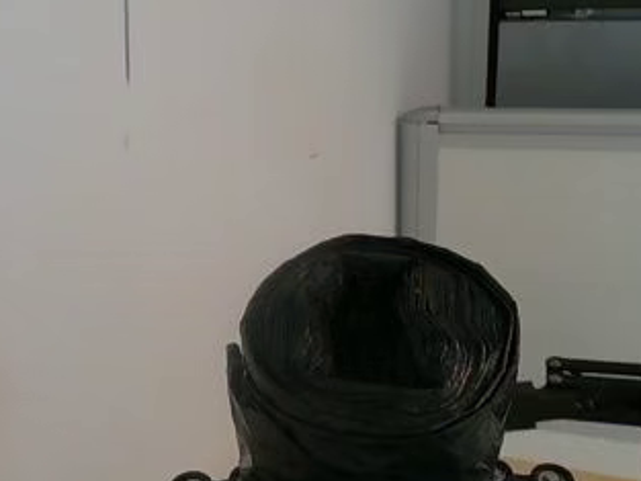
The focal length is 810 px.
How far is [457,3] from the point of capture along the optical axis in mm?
1009

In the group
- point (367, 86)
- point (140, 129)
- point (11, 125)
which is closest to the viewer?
point (11, 125)

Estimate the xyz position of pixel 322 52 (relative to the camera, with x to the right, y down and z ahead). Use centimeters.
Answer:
(0.2, -12.5, 55.5)

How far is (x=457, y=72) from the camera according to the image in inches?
40.91

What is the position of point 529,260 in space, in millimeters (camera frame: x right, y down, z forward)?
(208, 21, 799)

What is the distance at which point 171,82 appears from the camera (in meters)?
0.36

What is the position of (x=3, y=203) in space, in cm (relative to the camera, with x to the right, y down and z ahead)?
(-10.3, -1.1, 26.6)

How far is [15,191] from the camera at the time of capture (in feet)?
0.89

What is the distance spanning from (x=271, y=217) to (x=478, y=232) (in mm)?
361

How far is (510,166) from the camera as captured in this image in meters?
0.78

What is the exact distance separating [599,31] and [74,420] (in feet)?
3.05

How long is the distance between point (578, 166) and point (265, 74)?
1.346 ft

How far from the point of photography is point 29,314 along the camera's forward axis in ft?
0.94

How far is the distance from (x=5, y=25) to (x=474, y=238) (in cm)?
61.0

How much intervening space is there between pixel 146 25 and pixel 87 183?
7.2cm

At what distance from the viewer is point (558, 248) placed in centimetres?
78.9

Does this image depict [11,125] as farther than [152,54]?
No

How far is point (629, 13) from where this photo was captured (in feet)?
3.42

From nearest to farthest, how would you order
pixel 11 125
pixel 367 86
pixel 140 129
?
pixel 11 125
pixel 140 129
pixel 367 86

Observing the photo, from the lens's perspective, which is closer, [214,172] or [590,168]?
[214,172]

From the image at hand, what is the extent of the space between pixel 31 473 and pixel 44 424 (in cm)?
1.9

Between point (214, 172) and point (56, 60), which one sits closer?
point (56, 60)

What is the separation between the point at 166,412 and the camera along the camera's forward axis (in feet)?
1.30
